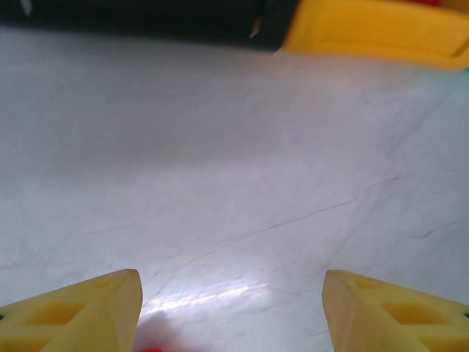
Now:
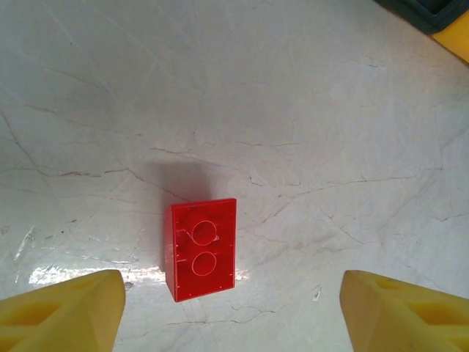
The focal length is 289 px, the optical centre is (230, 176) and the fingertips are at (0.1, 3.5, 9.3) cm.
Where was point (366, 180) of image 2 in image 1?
[278, 224]
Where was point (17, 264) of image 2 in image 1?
out of view
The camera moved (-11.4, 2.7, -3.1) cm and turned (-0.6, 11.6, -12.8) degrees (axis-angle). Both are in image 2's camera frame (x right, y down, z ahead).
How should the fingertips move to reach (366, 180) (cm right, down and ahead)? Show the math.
Match in image 1: (278, 224)
Lens distortion: small
With the camera's turn undone = (278, 224) rotated by (0.6, -11.6, 12.8) degrees = (208, 223)
Parallax in x = 208 - 366 = -158 px
Pixels from centre = 208 - 230 = -22 px
Depth = (focal length * move right - pixels from centre * move ahead) / parallax = (289 * (-11.4) - (-22) * (-3.1)) / (-158) = (-3294.6 - 68.2) / (-158) = -3362.8 / (-158) = 21.3 cm
Right of the camera = (x - centre x) * depth / focal length = (366 - 230) * 21.3 / 289 = 10.0 cm
Down from the camera = (y - centre y) * depth / focal length = (180 - 176) * 21.3 / 289 = 0.3 cm
Offset = (right, down, depth) - fingertips = (10.0, 0.3, 21.3) - (0.1, 3.5, 9.3) = (9.9, -3.2, 12.0) cm
Between the fingers? no
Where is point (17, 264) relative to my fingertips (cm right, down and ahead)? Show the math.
Match in image 1: out of view, so can't triangulate
Depth by eye ~ 12.4 cm
Right of the camera ~ -9.3 cm
Down from the camera ~ 3.8 cm
Offset = (right, down, depth) - fingertips = (-9.3, 3.8, 12.4) - (0.1, 3.5, 9.3) = (-9.4, 0.3, 3.1) cm
Between the fingers? no
